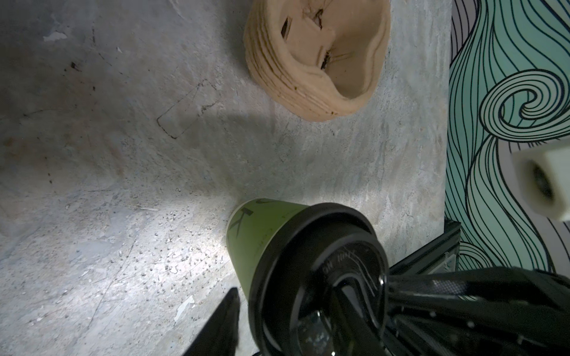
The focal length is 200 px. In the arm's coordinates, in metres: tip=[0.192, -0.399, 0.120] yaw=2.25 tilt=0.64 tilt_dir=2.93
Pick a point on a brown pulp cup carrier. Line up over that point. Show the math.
Brown pulp cup carrier: pixel (317, 43)
Spot straight below the gripper: (281, 295)
Error right in the picture ≈ 0.081 m
Error up in the picture ≈ 0.161 m
Picture right, in the arm's axes = (cos(yaw), sin(yaw)) = (cos(2.25), sin(2.25)) = (-0.628, 0.778)
Picture up, in the arm's axes = (-sin(yaw), cos(yaw)) = (-0.778, -0.628)
Move = error right * picture right + error up * picture up = 0.081 * (-0.628, 0.778) + 0.161 * (-0.778, -0.628) = (-0.176, -0.038) m
Target = tip + move = (0.192, -0.399) + (-0.176, -0.038) = (0.016, -0.437) m
Distance to move = sqrt((-0.176)^2 + (-0.038)^2) = 0.180 m
Already lined up (within 0.02 m)? 0.180 >= 0.02, so no
